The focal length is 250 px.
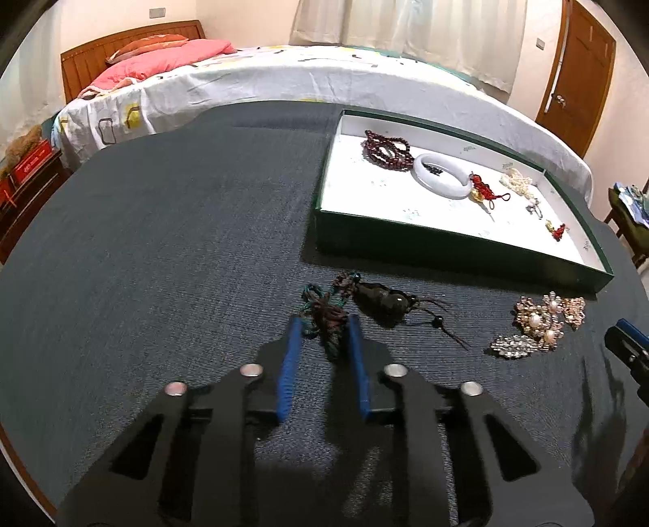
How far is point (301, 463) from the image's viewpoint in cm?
8.5

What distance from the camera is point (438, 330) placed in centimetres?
13.2

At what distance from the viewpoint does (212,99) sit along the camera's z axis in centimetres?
46.6

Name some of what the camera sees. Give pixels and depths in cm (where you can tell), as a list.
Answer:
- green tray [446,243]: 13.9 cm
- deep red bead bracelet [385,148]
- milky white bangle [442,183]
- braided cord pendant [331,320]
- dark tabletop [162,243]: 16.0 cm

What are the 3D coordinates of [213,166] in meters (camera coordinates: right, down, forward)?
(-0.116, -0.099, 0.227)

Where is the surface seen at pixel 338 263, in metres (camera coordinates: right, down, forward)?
(0.009, 0.001, 0.158)

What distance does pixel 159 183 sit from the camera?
0.688 ft

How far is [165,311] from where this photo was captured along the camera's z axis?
127 mm

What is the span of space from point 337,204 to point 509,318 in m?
0.157

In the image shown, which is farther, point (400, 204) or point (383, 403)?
point (400, 204)

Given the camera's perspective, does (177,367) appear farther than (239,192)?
No

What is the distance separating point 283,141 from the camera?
0.268m

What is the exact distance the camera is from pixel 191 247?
6.28 inches

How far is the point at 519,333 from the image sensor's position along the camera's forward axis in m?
0.130

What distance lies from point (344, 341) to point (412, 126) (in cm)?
27.6

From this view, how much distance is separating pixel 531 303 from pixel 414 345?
0.105m

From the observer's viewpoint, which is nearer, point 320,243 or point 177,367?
point 177,367

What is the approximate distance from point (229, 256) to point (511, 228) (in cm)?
25.7
